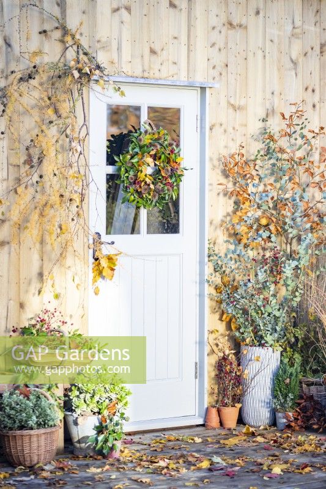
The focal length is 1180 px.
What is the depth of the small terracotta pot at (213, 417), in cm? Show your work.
Edges: (211, 406), (211, 429)
Physical span ≈ 16.4 cm
Span in the image = 429 - 406 = 23 px
Depth = focal length * physical span / span in the image = 1180 * 16.4 / 23 = 841.4 cm
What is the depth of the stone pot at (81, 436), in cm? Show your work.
Edges: (82, 416), (82, 455)
Physical span ≈ 24.8 cm
Span in the image = 455 - 416 = 39 px
Depth = focal length * physical span / span in the image = 1180 * 24.8 / 39 = 750.4 cm
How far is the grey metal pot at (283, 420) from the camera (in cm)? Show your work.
Edges: (283, 411), (283, 430)
Physical span ≈ 13.1 cm
Span in the image = 430 - 411 = 19 px
Depth = focal length * physical span / span in the image = 1180 * 13.1 / 19 = 813.6 cm
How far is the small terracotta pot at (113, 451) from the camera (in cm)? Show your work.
Edges: (121, 440), (109, 459)
Physical span ≈ 13.7 cm
Span in the image = sqrt((121 - 109)^2 + (459 - 440)^2) = 22 px
Depth = focal length * physical span / span in the image = 1180 * 13.7 / 22 = 734.8 cm
